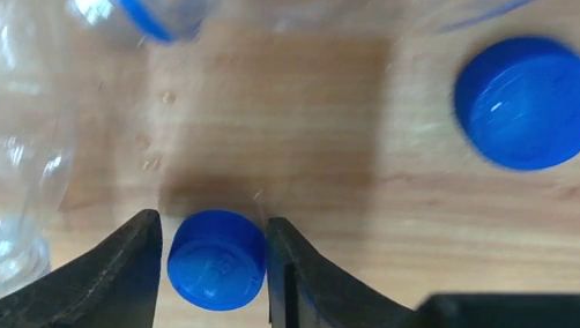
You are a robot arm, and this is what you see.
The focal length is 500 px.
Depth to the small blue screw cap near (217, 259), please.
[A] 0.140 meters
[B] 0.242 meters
A

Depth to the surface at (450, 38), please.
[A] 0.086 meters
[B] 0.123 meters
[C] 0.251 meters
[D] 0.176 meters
B

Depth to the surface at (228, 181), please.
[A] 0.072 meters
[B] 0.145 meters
B

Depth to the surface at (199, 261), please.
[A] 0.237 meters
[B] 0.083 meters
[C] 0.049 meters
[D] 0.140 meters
D

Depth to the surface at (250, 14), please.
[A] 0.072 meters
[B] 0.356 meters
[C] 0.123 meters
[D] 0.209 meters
C

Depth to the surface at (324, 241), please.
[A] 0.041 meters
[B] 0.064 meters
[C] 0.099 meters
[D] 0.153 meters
D

